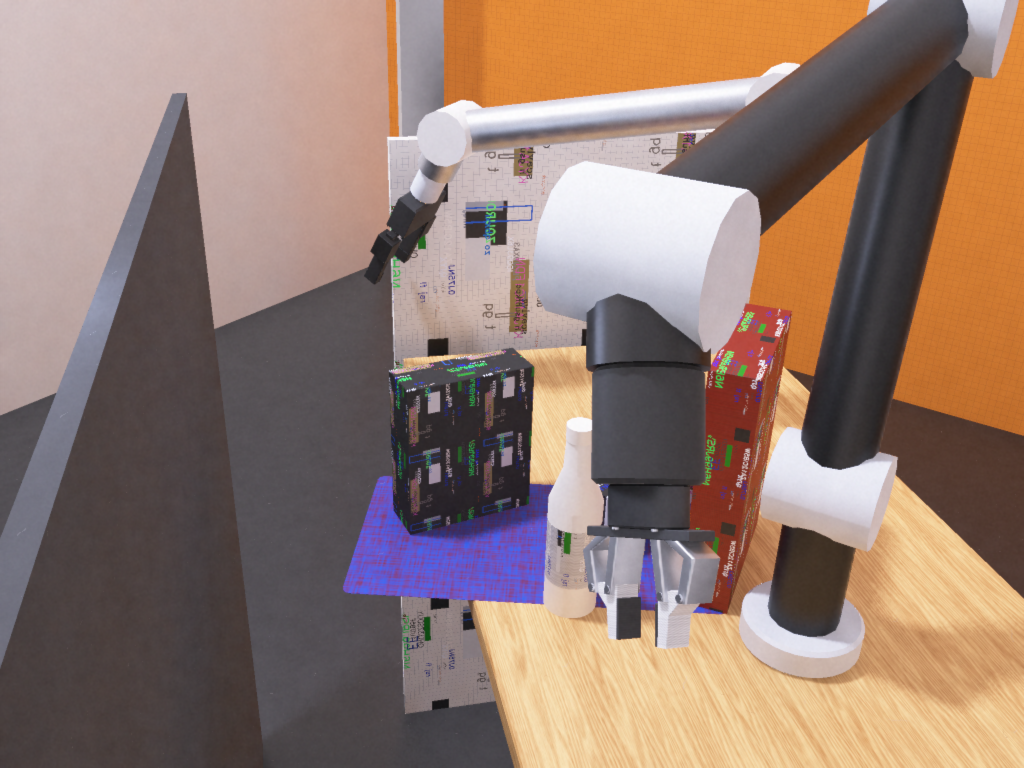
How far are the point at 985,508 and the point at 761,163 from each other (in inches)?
102.53

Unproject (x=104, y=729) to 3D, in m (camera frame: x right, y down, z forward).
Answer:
(-0.244, 0.207, 0.604)

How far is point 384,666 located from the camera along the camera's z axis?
226.2 cm

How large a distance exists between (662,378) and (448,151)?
893 millimetres

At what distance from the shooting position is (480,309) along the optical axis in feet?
5.75

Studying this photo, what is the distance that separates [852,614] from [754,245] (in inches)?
24.31

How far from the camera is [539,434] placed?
149.5 centimetres

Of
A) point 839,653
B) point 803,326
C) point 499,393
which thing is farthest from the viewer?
point 803,326

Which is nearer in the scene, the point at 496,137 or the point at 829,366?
the point at 829,366

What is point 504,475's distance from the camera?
50.70 inches

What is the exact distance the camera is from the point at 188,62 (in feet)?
11.28

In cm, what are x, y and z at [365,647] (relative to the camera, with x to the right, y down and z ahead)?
(-33.6, 60.4, 231.5)

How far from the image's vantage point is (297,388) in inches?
135.78

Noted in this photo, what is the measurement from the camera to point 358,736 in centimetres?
207.8

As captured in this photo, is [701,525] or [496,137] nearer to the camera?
[701,525]

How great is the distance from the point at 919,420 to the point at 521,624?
2.62 m

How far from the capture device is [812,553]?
1.01 metres

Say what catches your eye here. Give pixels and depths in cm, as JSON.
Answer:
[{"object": "box", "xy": [739, 440], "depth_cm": 104.4}]
